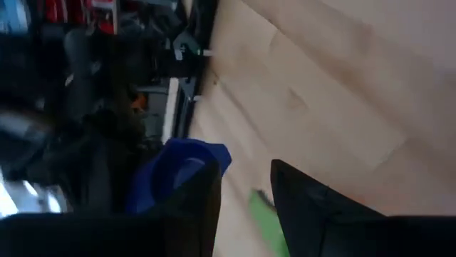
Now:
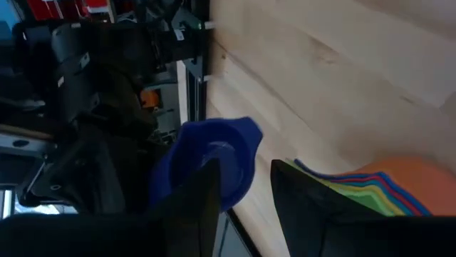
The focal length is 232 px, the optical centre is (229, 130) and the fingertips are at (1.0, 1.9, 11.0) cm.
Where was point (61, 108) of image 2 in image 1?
[66, 104]
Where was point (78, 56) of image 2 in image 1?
[88, 62]
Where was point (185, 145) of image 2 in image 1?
[168, 156]
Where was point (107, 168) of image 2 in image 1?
[100, 166]
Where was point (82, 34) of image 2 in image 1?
[94, 42]
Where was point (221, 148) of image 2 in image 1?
[197, 163]
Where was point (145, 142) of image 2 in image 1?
[135, 148]
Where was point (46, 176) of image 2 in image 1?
[47, 163]
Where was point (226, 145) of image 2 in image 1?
[201, 162]
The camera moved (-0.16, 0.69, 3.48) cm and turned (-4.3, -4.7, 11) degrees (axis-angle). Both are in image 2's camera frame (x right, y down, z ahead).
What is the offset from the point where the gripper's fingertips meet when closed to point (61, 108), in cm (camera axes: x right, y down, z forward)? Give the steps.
Same point in image 1: (66, 104)
Lens distortion: small
With the camera's turn undone = (66, 104) rotated by (4.3, 4.7, -11) degrees = (89, 117)
Disparity in x = 89 - 61 = 28 px
Pixels from centre = 89 - 229 = -140 px
Depth = (focal length * move right - pixels from centre * move ahead) / disparity = (232 * (-0.16) - (-140) * 3.48) / 28 = (-37.12 - (-487.2)) / 28 = 450.08 / 28 = 16.1 cm
Right of the camera = (x - centre x) * depth / focal length = (61 - 229) * 16.1 / 232 = -11.7 cm
Down from the camera = (y - centre y) * depth / focal length = (108 - 130) * 16.1 / 232 = -1.5 cm
From the fingertips = (right, down, depth) - fingertips = (-11.7, -1.5, 16.1) - (1.0, 1.9, 11.0) = (-12.7, -3.4, 5.1) cm
If I closed now, would that point be between the fingertips? no
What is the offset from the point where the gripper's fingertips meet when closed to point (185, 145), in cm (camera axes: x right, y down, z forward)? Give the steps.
Same point in image 1: (168, 156)
Lens distortion: small
With the camera's turn undone = (168, 156) rotated by (4.3, 4.7, -11) degrees = (192, 147)
Disparity in x = 192 - 185 = 7 px, too small to triangulate
Depth by eye ≈ 13.7 cm
Right of the camera = (x - centre x) * depth / focal length = (185 - 229) * 13.7 / 232 = -2.6 cm
Down from the camera = (y - centre y) * depth / focal length = (145 - 130) * 13.7 / 232 = 0.9 cm
From the fingertips = (right, down, depth) - fingertips = (-2.6, 0.9, 13.7) - (1.0, 1.9, 11.0) = (-3.6, -1.0, 2.7) cm
If I closed now, would that point be between the fingertips? no
